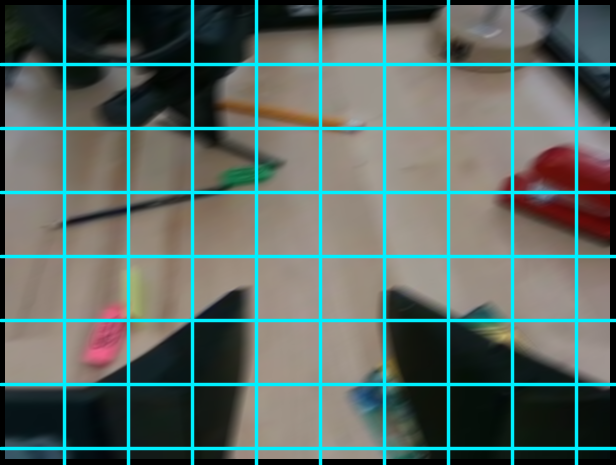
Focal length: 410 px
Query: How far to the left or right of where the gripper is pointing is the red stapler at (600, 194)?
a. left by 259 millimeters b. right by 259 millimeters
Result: b.
